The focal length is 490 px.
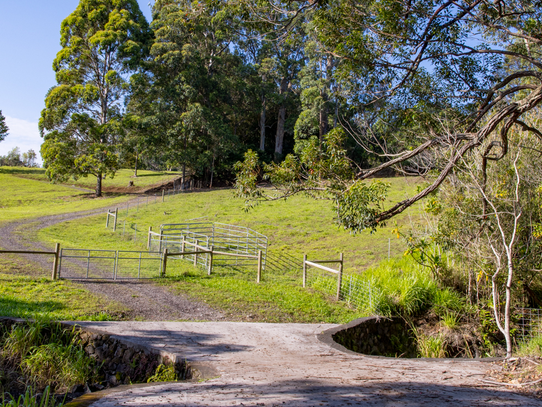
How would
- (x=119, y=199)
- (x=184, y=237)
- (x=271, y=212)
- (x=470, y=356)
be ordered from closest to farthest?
(x=470, y=356), (x=184, y=237), (x=271, y=212), (x=119, y=199)

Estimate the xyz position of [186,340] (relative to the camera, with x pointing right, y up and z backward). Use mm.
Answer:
(-1466, -2360, -8720)

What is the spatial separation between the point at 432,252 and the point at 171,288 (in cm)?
727

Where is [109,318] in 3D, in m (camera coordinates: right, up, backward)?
(-3.40, -2.40, -10.57)

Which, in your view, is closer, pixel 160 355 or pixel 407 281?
pixel 160 355

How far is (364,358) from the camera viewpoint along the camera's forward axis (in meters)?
8.45

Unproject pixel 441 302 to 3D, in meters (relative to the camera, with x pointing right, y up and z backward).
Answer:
(4.11, -2.37, -11.98)

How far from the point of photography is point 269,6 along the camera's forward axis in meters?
8.02

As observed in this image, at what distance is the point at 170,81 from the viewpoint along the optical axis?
122ft

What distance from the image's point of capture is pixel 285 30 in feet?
26.8

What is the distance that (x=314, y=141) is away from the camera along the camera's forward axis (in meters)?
7.84

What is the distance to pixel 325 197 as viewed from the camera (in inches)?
326

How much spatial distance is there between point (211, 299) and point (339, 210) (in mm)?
6337

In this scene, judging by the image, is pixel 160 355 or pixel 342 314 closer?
pixel 160 355

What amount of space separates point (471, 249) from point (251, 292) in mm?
5968

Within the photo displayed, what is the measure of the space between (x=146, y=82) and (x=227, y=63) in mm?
8407

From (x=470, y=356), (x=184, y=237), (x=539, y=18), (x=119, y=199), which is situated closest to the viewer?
(x=539, y=18)

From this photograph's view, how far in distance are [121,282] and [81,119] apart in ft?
78.1

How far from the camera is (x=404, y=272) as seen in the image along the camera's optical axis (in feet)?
43.4

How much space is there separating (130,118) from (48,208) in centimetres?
851

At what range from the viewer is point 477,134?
24.2ft

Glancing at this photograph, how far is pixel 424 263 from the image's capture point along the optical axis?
42.0ft

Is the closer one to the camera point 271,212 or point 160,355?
point 160,355
